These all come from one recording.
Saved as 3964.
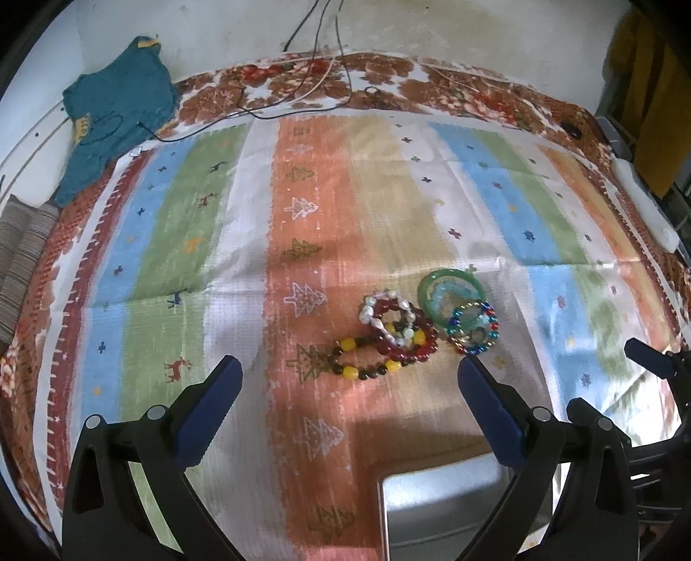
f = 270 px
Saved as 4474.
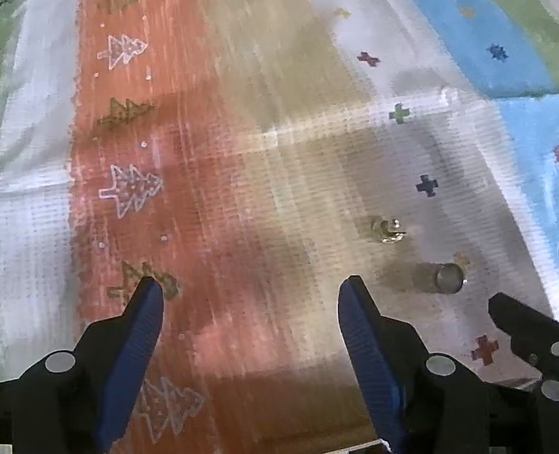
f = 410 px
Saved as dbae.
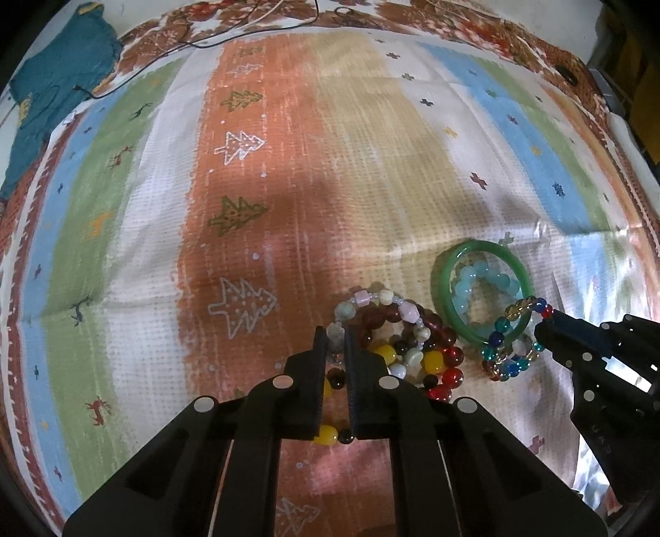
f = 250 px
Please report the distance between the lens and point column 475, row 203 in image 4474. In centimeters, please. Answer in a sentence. The depth is 25.4 cm.
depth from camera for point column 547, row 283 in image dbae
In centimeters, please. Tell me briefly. Maybe 15.3 cm.
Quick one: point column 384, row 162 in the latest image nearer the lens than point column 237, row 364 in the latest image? No
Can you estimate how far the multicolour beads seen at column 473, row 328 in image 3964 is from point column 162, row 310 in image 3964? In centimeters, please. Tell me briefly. Best guess: 33.7 cm.
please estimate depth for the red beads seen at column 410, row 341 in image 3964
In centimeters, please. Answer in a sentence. I'd say 24.8 cm.
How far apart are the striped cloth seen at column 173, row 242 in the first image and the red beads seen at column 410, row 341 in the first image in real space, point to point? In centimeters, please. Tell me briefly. Looks like 31.3 cm.
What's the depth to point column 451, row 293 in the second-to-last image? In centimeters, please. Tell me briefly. Depth: 23.3 cm.
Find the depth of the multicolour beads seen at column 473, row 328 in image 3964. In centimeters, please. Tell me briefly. Estimated at 25.4 cm.
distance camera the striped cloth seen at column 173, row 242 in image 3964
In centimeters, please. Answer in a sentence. The camera is 28.9 cm from the striped cloth seen at column 173, row 242 in image 3964.
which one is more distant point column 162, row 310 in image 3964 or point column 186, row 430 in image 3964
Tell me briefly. Point column 162, row 310 in image 3964, by depth.
